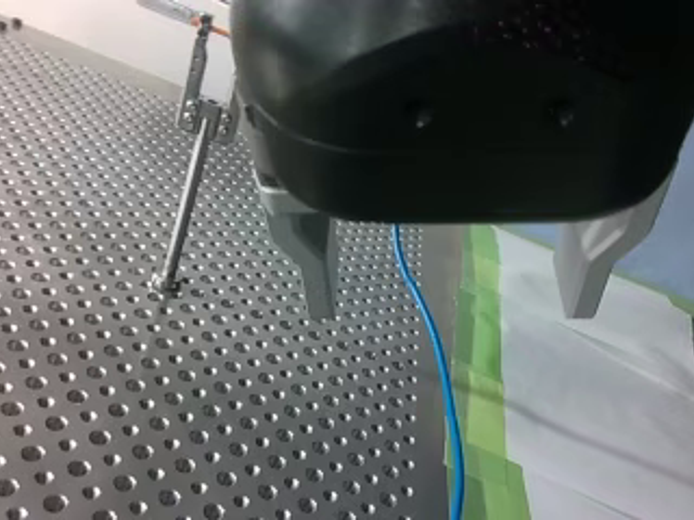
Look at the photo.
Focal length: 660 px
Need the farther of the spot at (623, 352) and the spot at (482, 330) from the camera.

It would be the spot at (623, 352).

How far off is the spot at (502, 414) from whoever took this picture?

It's roughly 43.3cm from the lens.

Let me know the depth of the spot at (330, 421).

Roughly 37.0cm from the viewpoint.

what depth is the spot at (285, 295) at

Approximately 46.7cm.

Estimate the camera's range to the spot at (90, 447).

The depth is 30.0cm.

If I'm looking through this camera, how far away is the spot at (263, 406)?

36.1cm from the camera.

